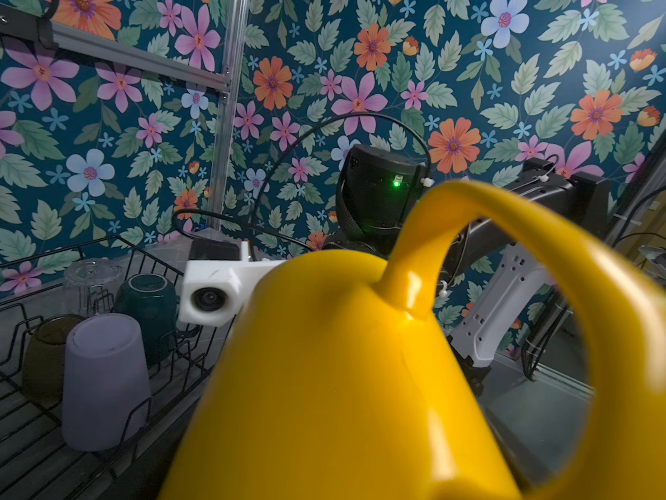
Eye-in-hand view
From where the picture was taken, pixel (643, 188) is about 55.8 cm away.
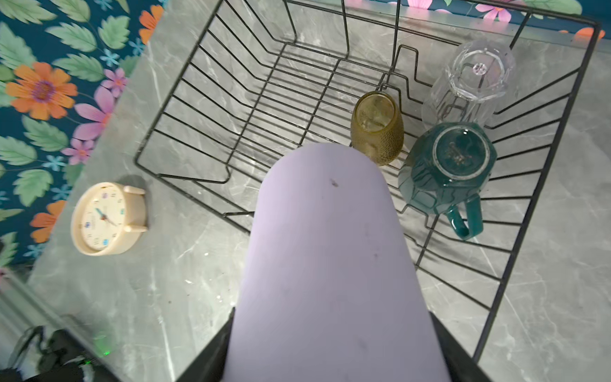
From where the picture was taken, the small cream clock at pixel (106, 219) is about 47.2 cm away.
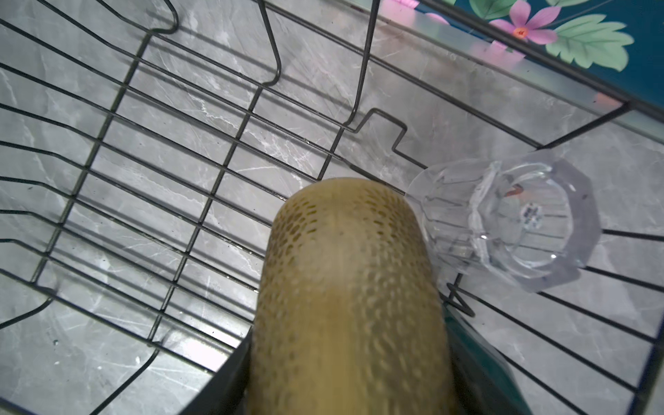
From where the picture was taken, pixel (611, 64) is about 22.9 cm away.
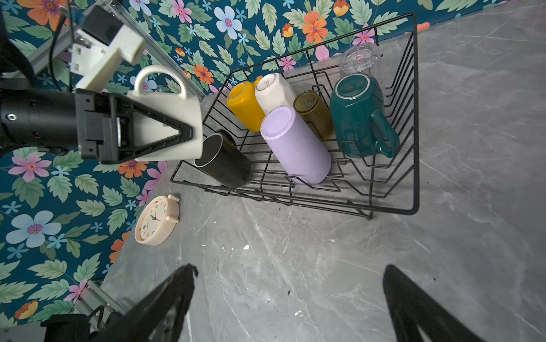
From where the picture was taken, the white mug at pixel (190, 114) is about 23.9 cm away.
